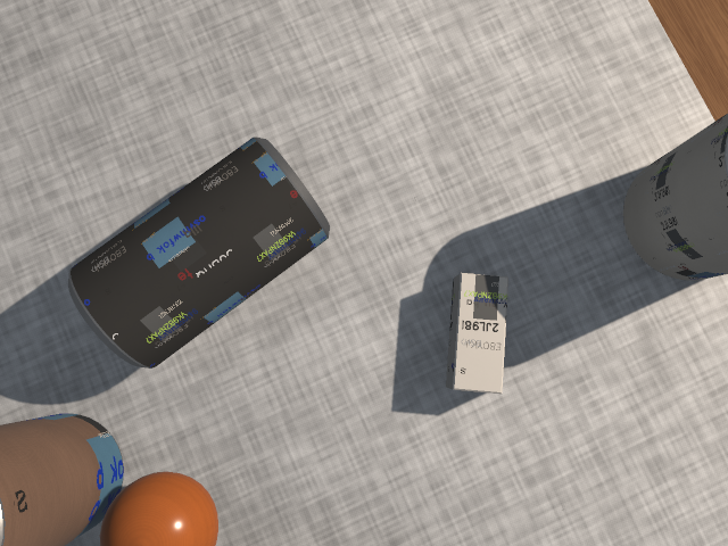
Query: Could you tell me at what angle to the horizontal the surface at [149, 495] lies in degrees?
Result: 49 deg
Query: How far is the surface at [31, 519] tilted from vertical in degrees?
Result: 0 deg
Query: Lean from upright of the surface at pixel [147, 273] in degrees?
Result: 87 deg
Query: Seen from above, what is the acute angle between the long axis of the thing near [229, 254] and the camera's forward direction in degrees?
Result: 52 deg
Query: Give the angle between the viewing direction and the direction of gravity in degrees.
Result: 8 deg
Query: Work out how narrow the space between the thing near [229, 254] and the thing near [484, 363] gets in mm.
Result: 73mm
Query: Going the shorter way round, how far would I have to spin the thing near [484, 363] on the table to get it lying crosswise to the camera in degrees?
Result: 85 deg
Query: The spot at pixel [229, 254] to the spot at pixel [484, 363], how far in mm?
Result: 142mm
